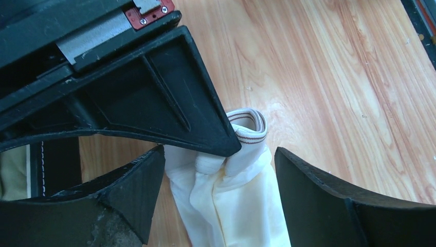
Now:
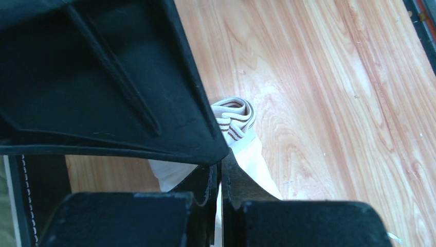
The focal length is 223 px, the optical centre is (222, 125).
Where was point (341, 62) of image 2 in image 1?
[348, 82]
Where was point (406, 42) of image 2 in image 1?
[417, 64]
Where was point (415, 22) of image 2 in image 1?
[427, 45]
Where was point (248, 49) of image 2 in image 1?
[256, 67]
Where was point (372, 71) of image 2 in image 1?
[381, 91]
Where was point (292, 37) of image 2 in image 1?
[299, 57]
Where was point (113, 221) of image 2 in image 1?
on the gripper
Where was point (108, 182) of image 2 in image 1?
hidden
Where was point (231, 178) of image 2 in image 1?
on the gripper
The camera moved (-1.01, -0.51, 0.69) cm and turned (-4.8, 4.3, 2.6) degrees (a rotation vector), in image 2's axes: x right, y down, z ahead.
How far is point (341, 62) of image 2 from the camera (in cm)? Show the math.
Same point in image 1: (348, 82)
Lens distortion: small
With the camera's turn undone = (348, 82) rotated by (4.8, -4.3, -2.6) degrees = (327, 59)
Disparity in x = 327 - 341 = -14 px
Pixels from centre = 327 - 222 = 105 px
Depth = (focal length * move right - pixels from centre * move ahead) / disparity = (223 * (-1.01) - 105 * 0.69) / (-14) = (-225.23 - 72.45) / (-14) = -297.68 / (-14) = 21.3 cm
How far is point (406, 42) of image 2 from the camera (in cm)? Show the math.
Same point in image 1: (417, 64)
Lens distortion: small
With the camera's turn undone = (417, 64) rotated by (4.8, -4.3, -2.6) degrees = (391, 40)
Disparity in x = 391 - 406 = -15 px
Pixels from centre = 391 - 222 = 169 px
Depth = (focal length * move right - pixels from centre * move ahead) / disparity = (223 * (-1.01) - 169 * 0.69) / (-15) = (-225.23 - 116.61) / (-15) = -341.84 / (-15) = 22.8 cm
